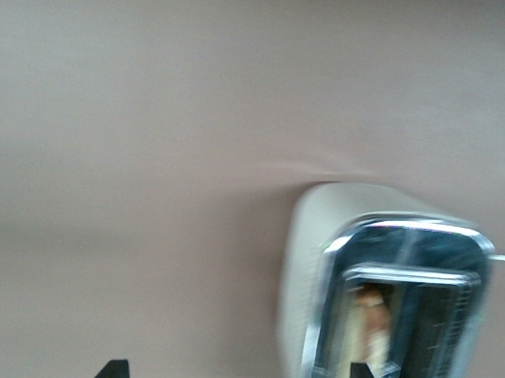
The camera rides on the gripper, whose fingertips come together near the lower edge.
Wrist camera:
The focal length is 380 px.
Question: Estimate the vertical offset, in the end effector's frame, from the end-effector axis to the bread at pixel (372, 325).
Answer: Down: 4.0 centimeters.

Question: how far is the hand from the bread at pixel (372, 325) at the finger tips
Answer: Approximately 19.8 centimeters.

